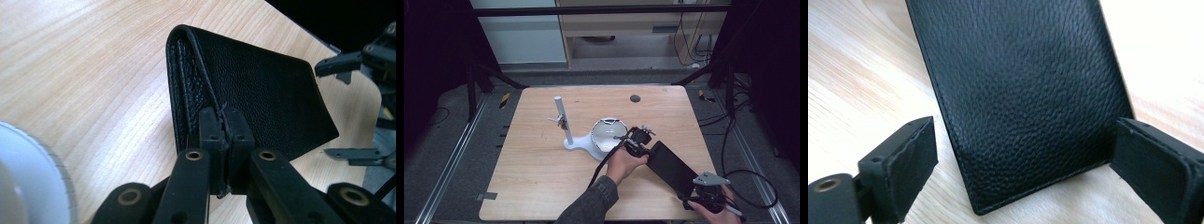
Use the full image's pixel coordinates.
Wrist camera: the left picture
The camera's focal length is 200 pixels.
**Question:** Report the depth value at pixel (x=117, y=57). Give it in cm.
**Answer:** About 19.4 cm

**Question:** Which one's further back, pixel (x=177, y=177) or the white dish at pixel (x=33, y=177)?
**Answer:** The white dish at pixel (x=33, y=177)

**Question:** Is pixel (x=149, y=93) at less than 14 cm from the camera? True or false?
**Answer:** False

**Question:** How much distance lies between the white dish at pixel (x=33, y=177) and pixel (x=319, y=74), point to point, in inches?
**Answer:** About 10.6 in

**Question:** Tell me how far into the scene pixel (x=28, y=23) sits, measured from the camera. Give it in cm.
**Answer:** About 18.3 cm

